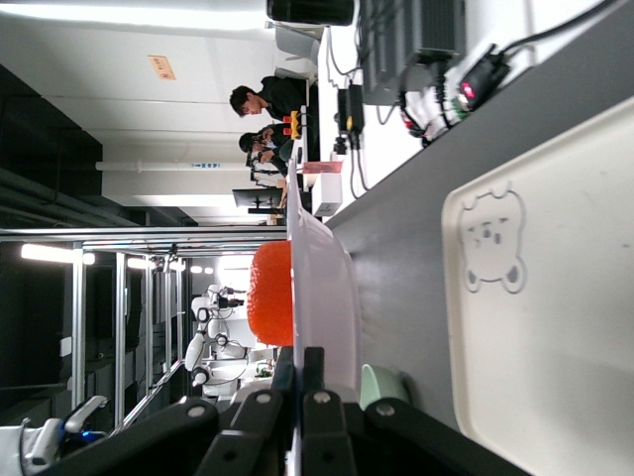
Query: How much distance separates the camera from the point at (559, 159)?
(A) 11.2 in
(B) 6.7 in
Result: A
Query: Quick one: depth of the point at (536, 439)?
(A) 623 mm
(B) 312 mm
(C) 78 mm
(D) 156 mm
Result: B
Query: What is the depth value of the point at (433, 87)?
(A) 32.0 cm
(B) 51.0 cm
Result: B
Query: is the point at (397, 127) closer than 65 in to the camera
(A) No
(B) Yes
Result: B
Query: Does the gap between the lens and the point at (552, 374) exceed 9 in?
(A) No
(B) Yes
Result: B
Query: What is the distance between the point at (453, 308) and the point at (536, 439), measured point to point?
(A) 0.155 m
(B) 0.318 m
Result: A
